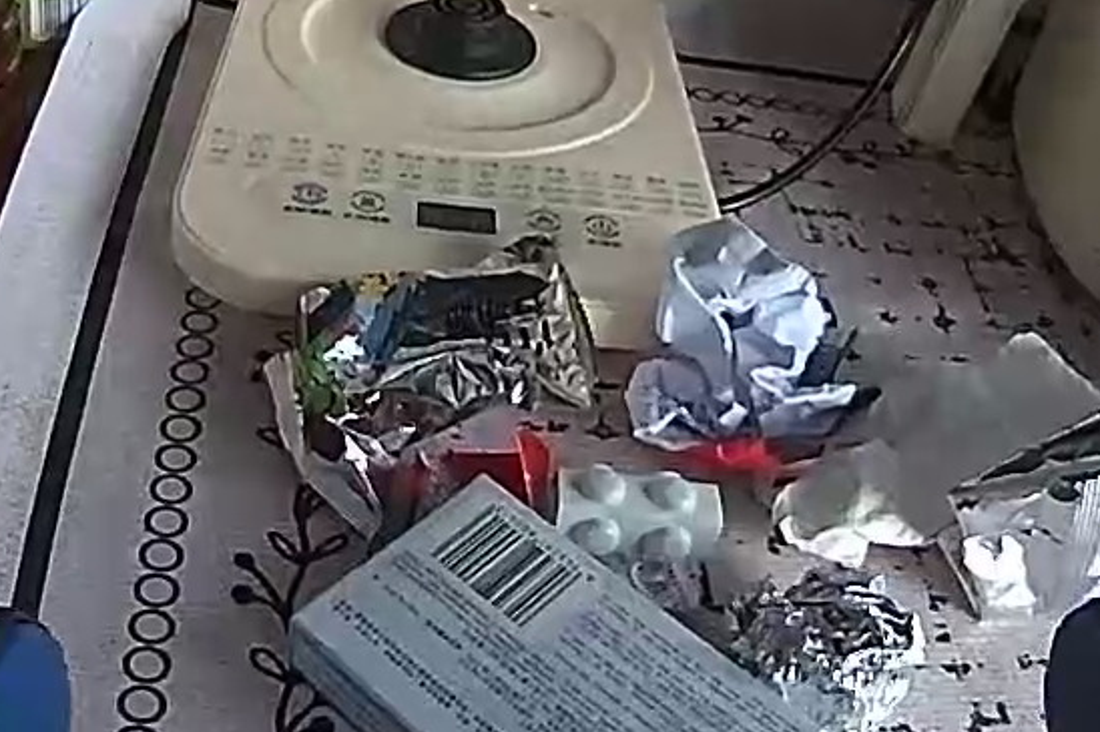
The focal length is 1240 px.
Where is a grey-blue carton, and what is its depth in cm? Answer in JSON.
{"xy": [553, 706], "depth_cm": 24.9}
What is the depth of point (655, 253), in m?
0.37
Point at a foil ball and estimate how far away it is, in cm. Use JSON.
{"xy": [830, 646], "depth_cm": 25.9}
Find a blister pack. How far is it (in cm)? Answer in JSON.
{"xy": [645, 510], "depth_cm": 29.5}
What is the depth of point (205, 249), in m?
0.34
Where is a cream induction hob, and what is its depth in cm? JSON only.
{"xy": [442, 119], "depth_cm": 41.0}
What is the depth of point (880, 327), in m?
0.41
